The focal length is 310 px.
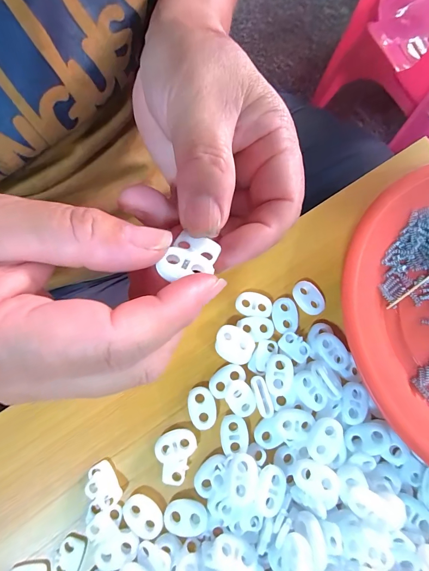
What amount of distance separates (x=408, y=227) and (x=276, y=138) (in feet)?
0.395

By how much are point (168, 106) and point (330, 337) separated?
0.143 metres

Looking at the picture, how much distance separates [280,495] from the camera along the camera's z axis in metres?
0.152

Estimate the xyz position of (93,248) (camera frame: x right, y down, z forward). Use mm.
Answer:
(-40, -12, 101)

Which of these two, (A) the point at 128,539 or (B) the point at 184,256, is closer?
(B) the point at 184,256

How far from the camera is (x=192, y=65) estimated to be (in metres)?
0.121

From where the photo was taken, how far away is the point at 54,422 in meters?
0.172

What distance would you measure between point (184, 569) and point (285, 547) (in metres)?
0.049

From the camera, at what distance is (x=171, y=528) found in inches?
6.10

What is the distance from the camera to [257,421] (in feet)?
0.567

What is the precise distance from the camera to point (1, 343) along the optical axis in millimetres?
80

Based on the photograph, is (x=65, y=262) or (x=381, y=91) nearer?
(x=65, y=262)

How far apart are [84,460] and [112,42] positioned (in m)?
0.227

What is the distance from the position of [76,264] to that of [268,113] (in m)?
0.100

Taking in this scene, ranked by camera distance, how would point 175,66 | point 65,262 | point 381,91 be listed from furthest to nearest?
1. point 381,91
2. point 175,66
3. point 65,262

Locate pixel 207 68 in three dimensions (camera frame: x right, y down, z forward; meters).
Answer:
(-0.003, -0.087, 0.122)

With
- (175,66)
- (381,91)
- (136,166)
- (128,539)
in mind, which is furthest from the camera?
(381,91)

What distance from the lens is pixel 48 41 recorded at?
138 millimetres

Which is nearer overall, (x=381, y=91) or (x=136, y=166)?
(x=136, y=166)

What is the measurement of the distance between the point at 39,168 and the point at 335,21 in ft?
4.357

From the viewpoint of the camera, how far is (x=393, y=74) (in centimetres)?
53.9

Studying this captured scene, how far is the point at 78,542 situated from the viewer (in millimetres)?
156

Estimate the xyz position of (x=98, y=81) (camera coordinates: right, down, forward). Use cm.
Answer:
(-6.3, -11.1, 16.6)
